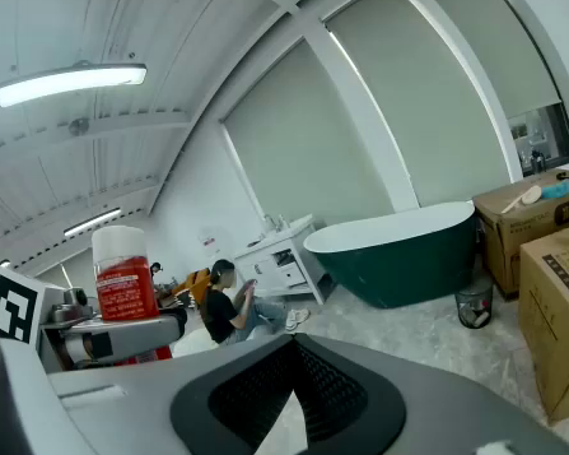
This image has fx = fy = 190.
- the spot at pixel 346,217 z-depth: 1.9 meters.
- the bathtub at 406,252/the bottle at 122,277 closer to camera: The bottle.
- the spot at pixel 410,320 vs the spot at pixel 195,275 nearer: The spot at pixel 410,320.
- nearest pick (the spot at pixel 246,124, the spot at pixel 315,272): The spot at pixel 315,272.
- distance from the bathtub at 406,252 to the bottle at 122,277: 1.2 meters.
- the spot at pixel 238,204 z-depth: 2.6 meters.
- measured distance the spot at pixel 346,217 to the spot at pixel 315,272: 0.7 meters.
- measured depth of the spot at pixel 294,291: 1.9 meters.
